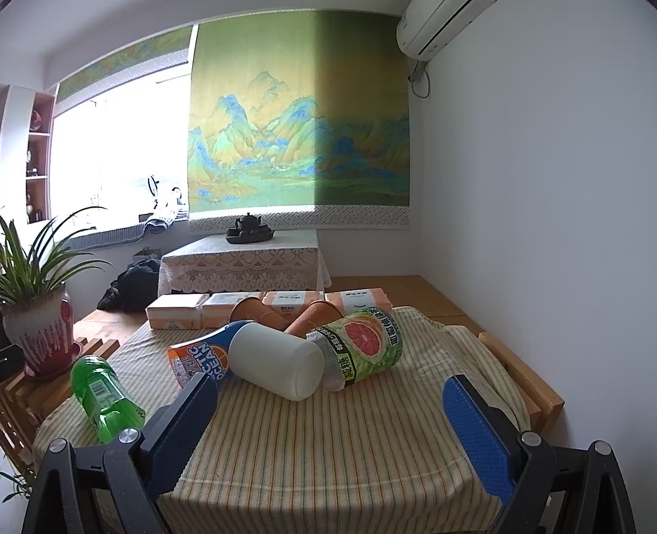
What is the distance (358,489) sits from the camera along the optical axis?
7.47 inches

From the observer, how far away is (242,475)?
20.1 centimetres

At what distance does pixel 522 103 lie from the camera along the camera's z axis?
760 millimetres

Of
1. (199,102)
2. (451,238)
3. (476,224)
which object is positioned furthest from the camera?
(199,102)

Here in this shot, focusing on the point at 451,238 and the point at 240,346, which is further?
the point at 451,238

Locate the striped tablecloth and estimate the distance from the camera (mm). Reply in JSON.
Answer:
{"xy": [327, 461], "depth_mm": 225}

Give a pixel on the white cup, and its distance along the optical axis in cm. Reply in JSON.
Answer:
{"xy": [276, 365], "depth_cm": 29.3}

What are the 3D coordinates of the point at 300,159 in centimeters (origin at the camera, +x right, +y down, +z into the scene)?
(-17.5, -68.5, 174.8)

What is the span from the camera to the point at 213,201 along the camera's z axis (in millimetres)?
1777

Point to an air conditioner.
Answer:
(445, 14)

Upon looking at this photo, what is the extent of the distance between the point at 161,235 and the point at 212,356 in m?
1.82

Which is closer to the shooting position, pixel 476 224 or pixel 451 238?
pixel 476 224

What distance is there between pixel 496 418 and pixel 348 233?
183.5cm

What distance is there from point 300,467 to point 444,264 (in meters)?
1.52

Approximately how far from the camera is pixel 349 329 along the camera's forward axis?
32.6 centimetres

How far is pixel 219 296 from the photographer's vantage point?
540mm

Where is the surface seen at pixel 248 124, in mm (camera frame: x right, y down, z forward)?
(-514, -936, 1663)

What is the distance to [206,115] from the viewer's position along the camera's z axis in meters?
1.62

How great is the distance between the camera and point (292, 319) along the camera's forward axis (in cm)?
48.9

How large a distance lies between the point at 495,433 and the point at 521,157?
1118 mm
